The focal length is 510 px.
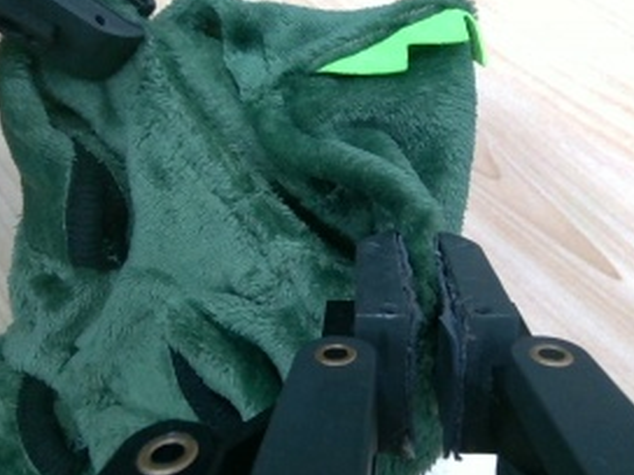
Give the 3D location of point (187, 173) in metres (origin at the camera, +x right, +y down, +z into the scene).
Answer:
(-0.029, -0.015, 0.120)

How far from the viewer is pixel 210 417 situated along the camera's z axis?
106 millimetres

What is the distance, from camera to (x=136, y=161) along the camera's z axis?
0.430 feet

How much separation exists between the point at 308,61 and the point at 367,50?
0.054ft

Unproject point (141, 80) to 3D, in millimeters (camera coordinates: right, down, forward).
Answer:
(-45, -41, 138)

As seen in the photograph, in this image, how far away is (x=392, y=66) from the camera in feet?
0.365

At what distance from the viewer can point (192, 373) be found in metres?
0.111

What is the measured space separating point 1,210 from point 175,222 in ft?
0.610

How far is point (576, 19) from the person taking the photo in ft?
0.920

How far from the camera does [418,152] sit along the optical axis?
10.8 cm

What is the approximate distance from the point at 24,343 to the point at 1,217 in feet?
0.451

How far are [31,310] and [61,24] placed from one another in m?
0.079

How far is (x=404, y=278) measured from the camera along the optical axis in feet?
0.285

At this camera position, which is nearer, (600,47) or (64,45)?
(64,45)

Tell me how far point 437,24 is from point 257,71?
1.96 inches

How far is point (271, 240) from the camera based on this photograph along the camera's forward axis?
10.7 centimetres

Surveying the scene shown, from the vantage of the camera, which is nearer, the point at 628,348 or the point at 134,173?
the point at 134,173

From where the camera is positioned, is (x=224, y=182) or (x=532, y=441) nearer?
(x=532, y=441)

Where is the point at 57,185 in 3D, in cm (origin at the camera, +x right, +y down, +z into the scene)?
(-6.7, -1.4, 14.0)

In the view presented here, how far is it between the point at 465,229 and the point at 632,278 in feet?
0.252

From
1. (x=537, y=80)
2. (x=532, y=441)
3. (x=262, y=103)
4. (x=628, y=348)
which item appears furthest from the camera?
(x=537, y=80)

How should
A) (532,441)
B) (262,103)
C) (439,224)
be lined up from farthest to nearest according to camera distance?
1. (262,103)
2. (439,224)
3. (532,441)

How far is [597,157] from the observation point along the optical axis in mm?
238
